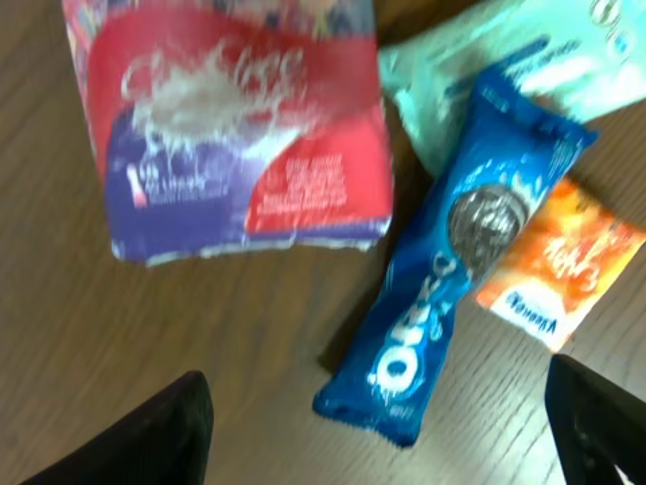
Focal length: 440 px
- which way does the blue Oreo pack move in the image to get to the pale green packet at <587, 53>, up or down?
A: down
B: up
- B
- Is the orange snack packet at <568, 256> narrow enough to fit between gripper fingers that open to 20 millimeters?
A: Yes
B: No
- B
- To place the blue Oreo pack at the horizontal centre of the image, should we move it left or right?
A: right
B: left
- B
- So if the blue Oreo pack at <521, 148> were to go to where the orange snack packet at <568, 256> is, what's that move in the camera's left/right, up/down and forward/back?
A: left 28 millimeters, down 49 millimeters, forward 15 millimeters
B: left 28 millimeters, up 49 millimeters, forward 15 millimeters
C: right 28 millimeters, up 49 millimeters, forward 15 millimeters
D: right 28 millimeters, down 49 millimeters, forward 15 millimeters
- D
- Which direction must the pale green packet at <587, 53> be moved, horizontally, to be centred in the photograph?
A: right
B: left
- B
